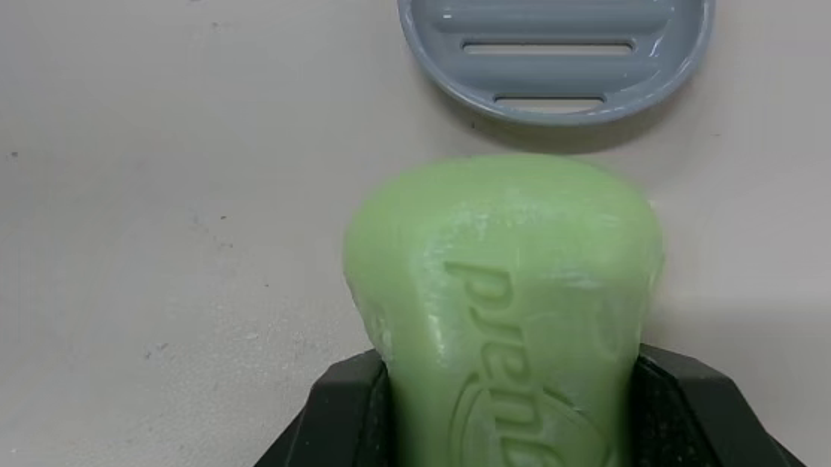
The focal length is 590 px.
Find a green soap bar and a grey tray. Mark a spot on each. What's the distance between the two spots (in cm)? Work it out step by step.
Green soap bar: at (502, 273), depth ≈ 8.2 cm
Grey tray: at (591, 39), depth ≈ 11.0 cm
Difference in the image plane ≈ 5.0 cm
Depth difference = 11.0 - 8.2 = 2.8 cm
Total distance = sqrt(difference in the image plane^2 + depth difference^2) = sqrt(5.0^2 + 2.8^2) = 5.7 cm
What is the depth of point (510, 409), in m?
0.08
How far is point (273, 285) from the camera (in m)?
0.11
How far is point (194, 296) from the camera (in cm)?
10.7
